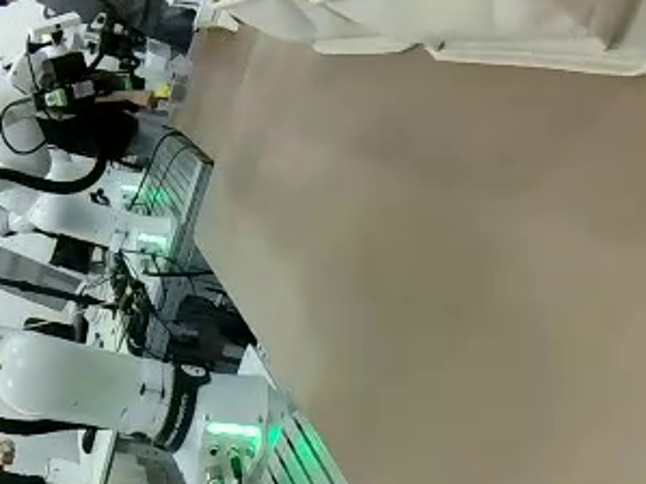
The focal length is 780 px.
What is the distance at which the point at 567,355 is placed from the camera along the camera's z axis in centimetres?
39.2

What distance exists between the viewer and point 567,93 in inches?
17.85

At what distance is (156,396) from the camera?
3.446 feet

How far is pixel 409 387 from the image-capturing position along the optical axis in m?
0.524

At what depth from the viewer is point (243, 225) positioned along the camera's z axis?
3.212 feet

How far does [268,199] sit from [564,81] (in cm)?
51.4

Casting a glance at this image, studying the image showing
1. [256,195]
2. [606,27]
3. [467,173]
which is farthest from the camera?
[256,195]

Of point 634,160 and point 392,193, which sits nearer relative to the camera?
point 634,160

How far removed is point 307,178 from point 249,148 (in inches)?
10.08

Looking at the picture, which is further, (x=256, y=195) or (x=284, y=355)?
(x=256, y=195)

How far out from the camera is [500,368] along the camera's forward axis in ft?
1.441

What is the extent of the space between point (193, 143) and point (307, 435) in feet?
5.351

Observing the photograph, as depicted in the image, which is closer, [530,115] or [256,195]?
[530,115]

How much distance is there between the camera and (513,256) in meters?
0.462

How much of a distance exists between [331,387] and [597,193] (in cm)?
30.3

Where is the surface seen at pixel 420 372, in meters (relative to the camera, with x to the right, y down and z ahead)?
(0.066, 0.086, 0.515)

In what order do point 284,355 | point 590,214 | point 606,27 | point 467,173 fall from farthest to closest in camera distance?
1. point 284,355
2. point 467,173
3. point 590,214
4. point 606,27

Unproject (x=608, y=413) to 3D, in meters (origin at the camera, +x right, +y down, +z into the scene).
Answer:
(0.138, 0.078, 0.353)

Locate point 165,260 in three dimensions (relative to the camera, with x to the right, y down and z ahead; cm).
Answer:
(-43.5, 4.7, 214.2)

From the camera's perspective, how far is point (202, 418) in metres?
1.055

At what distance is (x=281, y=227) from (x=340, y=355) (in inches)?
9.96

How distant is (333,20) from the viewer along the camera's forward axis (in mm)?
664

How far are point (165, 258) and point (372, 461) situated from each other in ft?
5.506
